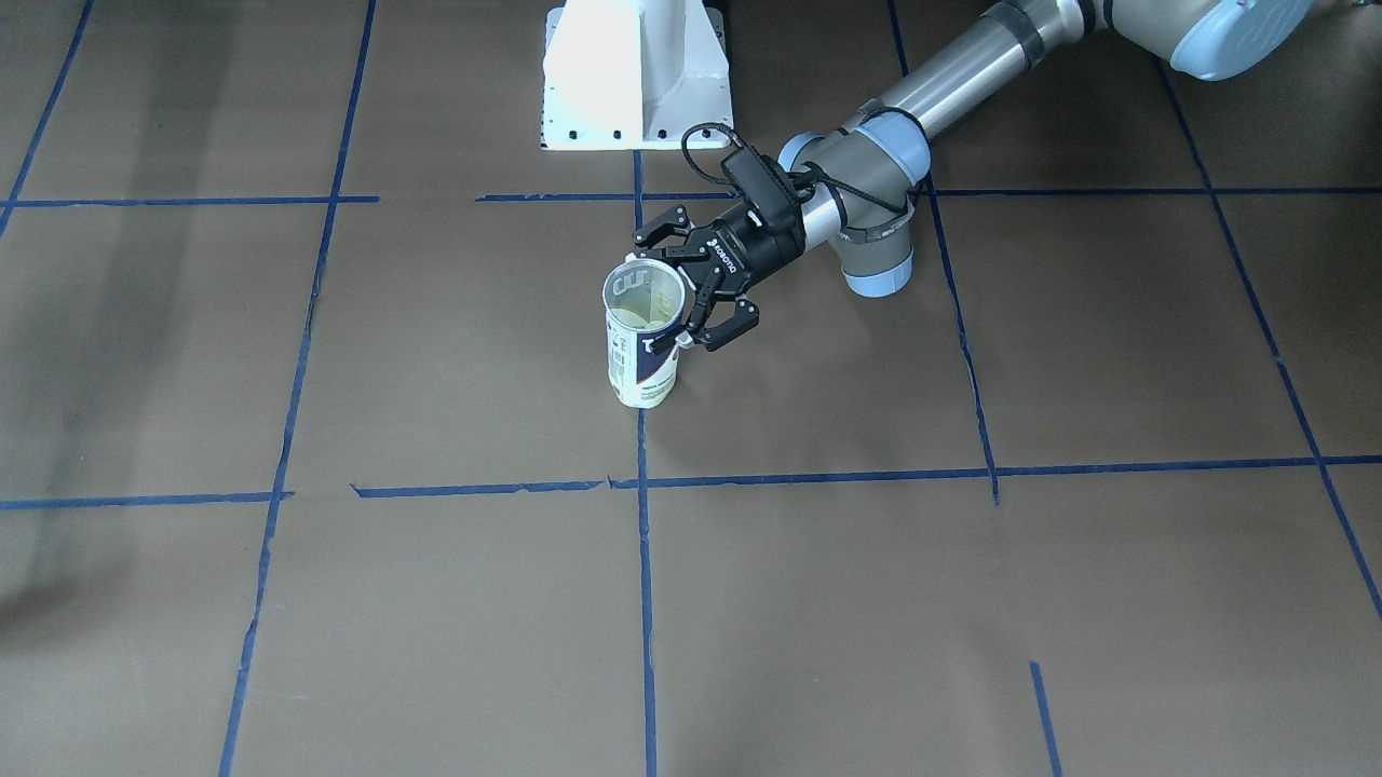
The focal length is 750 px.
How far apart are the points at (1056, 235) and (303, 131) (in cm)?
102.5
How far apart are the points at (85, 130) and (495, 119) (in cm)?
53.6
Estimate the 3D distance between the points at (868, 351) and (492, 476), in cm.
46.8
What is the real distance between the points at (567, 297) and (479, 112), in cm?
32.8
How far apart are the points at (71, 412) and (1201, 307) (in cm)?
136.2
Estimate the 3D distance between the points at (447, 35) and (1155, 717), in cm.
123.4
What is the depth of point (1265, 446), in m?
0.886
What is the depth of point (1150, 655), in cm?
77.9
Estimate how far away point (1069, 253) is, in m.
0.990
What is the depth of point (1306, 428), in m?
0.895
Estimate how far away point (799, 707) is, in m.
0.747
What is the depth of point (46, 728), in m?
0.708
